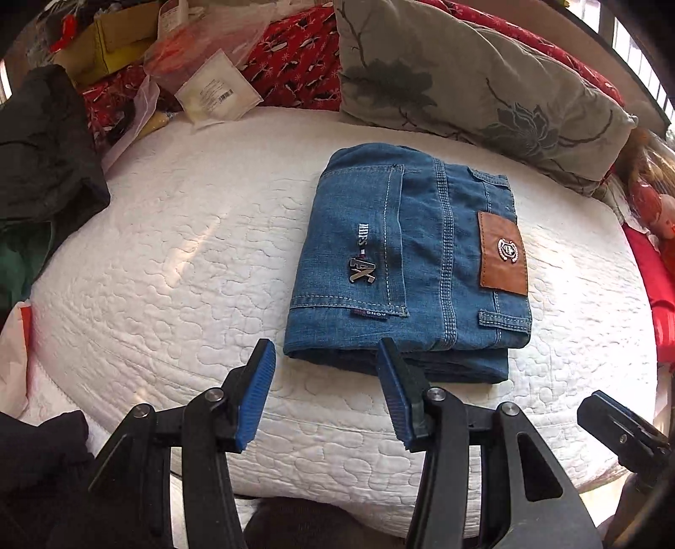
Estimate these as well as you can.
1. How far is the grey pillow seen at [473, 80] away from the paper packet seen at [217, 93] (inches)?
19.5 inches
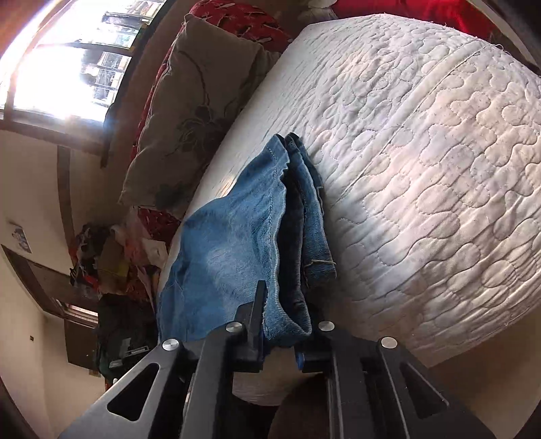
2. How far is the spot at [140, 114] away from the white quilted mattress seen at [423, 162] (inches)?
40.1 inches
